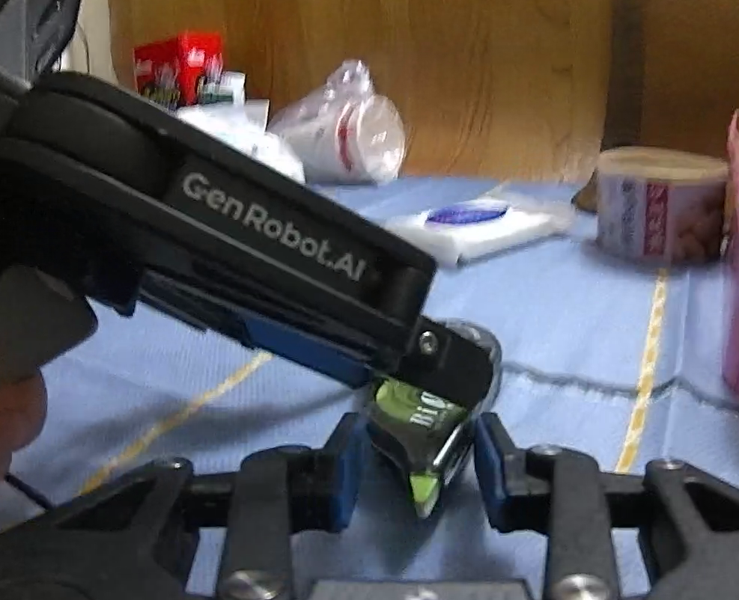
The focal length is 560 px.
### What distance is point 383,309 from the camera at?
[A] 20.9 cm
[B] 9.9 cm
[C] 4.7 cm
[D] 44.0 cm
[B]

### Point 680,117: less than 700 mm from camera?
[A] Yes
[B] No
[A]

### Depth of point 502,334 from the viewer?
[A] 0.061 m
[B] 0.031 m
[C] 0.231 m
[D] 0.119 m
[C]

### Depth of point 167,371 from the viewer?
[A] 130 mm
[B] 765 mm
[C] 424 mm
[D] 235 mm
[D]

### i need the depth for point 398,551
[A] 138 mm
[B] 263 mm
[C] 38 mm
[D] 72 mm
[A]

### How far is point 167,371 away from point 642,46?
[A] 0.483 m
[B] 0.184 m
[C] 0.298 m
[A]

